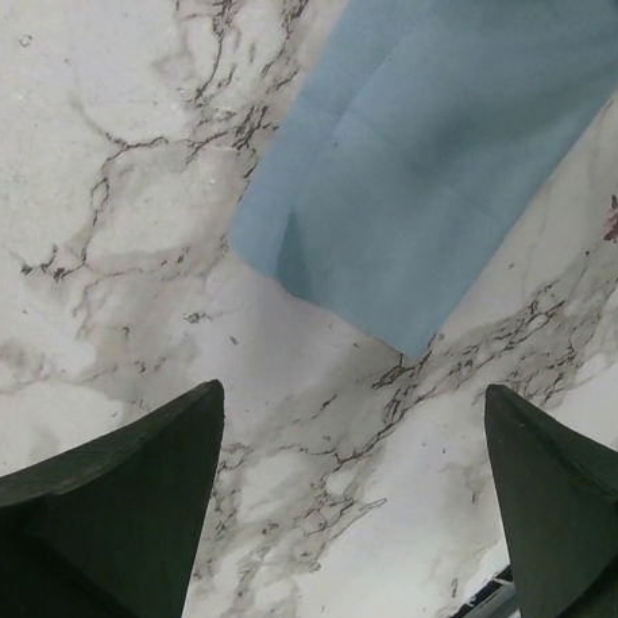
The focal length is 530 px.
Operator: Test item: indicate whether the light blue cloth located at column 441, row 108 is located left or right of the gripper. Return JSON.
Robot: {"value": "right"}
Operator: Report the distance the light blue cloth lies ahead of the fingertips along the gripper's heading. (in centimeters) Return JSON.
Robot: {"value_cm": 6.1}
